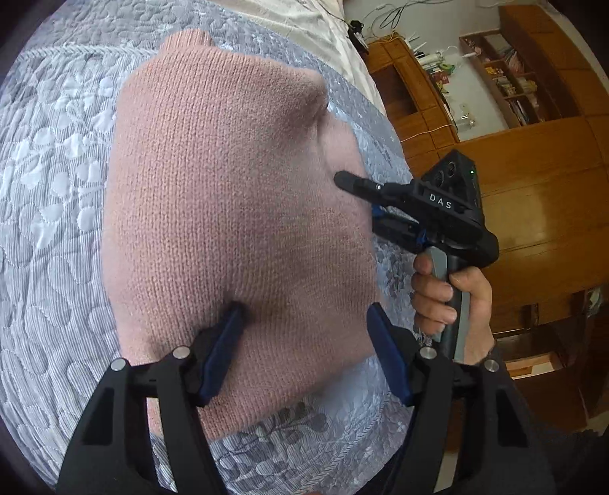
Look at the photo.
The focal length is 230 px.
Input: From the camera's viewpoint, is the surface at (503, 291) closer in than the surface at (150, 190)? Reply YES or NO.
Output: NO.
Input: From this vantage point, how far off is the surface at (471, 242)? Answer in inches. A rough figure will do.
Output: About 7 in.
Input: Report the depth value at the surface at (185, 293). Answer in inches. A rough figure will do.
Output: About 4 in.
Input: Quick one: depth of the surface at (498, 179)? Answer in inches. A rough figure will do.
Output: About 40 in.
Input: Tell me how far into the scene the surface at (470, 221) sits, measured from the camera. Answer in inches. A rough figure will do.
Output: About 6 in.
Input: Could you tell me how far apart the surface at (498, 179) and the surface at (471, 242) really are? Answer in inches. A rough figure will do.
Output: About 56 in.
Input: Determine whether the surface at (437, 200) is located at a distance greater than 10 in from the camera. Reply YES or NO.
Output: NO.
